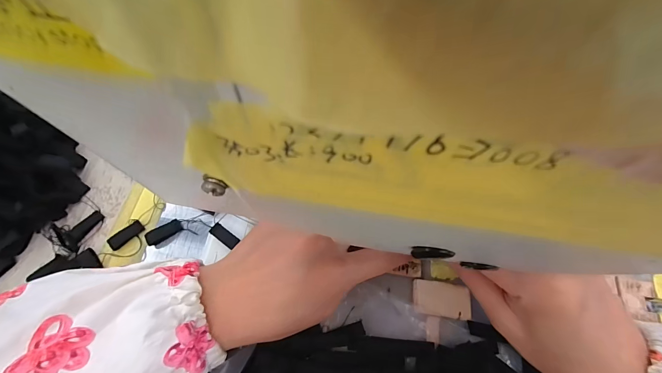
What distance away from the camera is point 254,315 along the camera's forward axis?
167mm

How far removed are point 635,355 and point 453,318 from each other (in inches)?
3.40

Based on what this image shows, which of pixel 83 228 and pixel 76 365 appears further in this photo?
pixel 83 228

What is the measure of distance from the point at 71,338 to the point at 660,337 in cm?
28.4

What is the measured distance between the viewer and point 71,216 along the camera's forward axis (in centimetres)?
24.4

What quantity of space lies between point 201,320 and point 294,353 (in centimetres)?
6.6

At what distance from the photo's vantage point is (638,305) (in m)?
0.21

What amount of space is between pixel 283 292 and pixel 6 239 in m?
0.22

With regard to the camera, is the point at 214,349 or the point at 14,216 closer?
the point at 214,349

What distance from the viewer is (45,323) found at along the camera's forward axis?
0.14m

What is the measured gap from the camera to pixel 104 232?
9.32 inches

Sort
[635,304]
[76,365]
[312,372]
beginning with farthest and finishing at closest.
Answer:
1. [635,304]
2. [312,372]
3. [76,365]

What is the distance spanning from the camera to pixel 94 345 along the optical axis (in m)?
0.14

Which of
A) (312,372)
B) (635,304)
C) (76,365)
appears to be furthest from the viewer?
(635,304)

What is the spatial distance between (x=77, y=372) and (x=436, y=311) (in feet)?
0.65

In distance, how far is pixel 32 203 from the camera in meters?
0.23

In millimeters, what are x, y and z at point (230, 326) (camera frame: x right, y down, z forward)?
(-55, 77, 166)

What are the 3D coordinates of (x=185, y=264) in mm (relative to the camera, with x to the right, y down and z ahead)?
(-84, 45, 175)

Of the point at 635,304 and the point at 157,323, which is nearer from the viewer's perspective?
the point at 157,323

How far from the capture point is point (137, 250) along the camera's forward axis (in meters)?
0.23

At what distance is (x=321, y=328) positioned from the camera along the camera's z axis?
20.2 cm

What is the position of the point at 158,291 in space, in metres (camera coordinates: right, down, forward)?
(-0.091, 0.055, 0.159)

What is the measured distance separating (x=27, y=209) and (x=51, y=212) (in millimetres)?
14
